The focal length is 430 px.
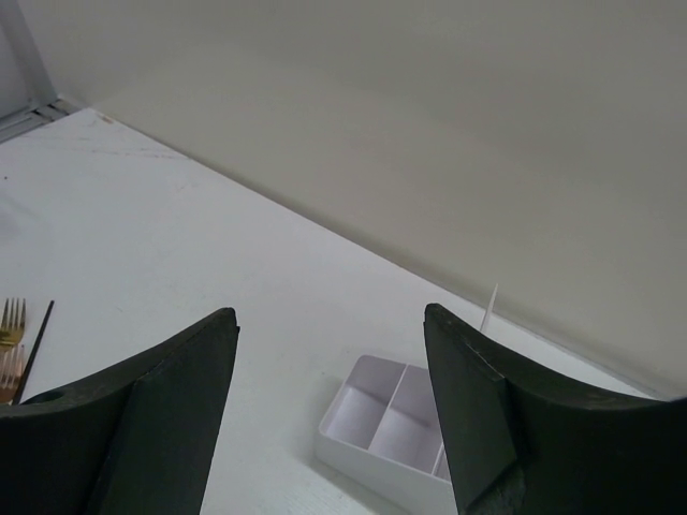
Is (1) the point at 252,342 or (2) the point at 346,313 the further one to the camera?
(2) the point at 346,313

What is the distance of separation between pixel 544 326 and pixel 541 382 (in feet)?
1.79

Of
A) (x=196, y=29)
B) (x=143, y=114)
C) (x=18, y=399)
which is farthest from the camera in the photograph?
(x=143, y=114)

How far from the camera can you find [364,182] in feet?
1.85

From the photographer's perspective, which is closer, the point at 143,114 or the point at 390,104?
the point at 390,104

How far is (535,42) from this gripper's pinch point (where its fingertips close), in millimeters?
347

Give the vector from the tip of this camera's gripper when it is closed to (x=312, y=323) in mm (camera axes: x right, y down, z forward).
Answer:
(-36, 59, 380)

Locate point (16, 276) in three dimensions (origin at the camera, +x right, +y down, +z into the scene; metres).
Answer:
(-0.407, 0.019, 0.518)

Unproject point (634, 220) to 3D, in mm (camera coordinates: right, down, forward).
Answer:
(290, -40, 421)

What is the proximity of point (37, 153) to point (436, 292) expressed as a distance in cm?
66.1

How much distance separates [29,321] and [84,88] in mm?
473

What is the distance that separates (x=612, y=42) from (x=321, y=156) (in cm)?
34.2

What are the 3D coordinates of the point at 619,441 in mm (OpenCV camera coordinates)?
(31, 20, 47)

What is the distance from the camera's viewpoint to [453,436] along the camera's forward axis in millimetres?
113

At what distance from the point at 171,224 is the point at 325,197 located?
0.23 metres

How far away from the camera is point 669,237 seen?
0.41m

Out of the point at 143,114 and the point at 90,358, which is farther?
the point at 143,114

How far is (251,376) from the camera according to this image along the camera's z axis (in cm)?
47.3

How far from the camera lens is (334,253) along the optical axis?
61.2 cm

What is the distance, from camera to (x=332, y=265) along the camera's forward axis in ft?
1.96

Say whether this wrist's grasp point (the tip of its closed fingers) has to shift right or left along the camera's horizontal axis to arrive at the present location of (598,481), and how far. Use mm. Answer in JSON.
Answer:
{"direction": "right", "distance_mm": 37}

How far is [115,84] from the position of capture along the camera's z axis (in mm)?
692

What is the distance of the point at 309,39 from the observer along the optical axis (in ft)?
1.54

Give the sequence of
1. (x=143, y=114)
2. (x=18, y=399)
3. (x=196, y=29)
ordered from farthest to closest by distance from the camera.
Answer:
(x=143, y=114), (x=196, y=29), (x=18, y=399)

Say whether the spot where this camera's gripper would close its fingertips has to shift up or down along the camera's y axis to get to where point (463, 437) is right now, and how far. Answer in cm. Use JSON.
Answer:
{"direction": "down", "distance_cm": 2.4}

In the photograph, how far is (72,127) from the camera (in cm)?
72.9

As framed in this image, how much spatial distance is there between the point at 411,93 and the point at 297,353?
31.8cm
